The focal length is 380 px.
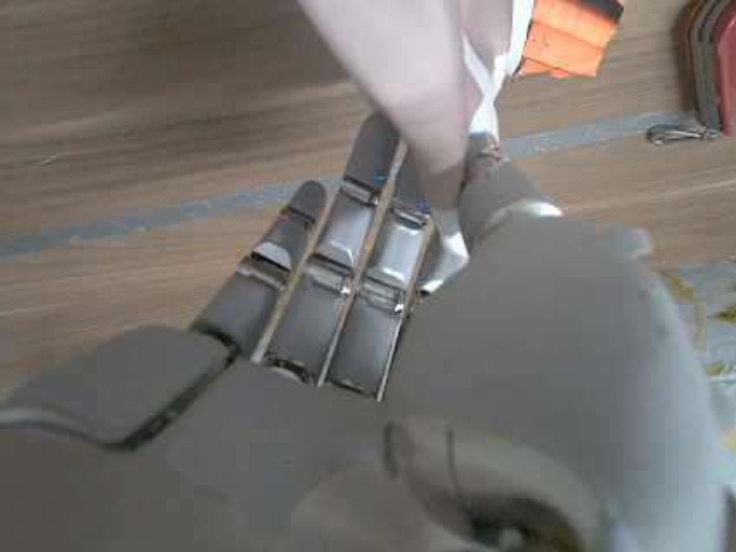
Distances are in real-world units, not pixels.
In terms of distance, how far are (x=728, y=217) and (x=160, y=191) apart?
620 millimetres

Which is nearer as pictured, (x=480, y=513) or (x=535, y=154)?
(x=480, y=513)

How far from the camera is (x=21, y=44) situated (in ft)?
0.71

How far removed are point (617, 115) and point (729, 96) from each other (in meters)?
0.07

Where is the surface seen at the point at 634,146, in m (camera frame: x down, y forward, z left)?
(-0.107, 0.342, -0.239)

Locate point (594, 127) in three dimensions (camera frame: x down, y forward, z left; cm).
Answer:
(-11.3, 31.8, -18.8)

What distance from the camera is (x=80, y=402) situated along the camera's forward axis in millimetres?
59

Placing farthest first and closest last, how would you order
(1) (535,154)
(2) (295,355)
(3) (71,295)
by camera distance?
1. (3) (71,295)
2. (1) (535,154)
3. (2) (295,355)

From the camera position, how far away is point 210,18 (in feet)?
0.72

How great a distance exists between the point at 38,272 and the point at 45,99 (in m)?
0.18

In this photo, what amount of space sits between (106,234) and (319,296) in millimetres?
303

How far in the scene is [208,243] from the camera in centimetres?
35.9

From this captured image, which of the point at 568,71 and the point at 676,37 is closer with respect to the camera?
the point at 568,71

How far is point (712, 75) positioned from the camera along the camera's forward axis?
0.26 metres

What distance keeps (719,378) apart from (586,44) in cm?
40.3

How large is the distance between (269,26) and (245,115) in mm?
57

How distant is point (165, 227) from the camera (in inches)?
13.21

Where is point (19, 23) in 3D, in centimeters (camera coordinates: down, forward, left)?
(-11.9, 21.0, 17.8)

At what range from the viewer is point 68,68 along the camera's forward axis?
0.753 feet

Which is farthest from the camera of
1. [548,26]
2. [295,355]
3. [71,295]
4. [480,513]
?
[71,295]

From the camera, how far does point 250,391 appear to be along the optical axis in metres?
0.07

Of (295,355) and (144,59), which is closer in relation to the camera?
(295,355)

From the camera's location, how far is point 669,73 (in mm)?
289
